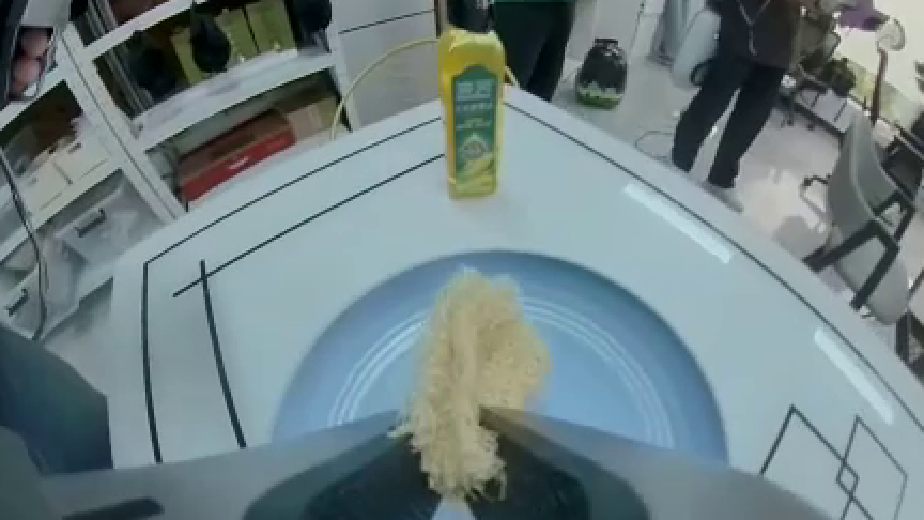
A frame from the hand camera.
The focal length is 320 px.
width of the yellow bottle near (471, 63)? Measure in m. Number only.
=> 0.047
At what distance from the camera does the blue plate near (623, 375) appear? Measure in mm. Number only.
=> 184
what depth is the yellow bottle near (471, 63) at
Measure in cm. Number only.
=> 21.4
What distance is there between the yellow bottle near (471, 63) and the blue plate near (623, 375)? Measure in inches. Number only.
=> 9.3
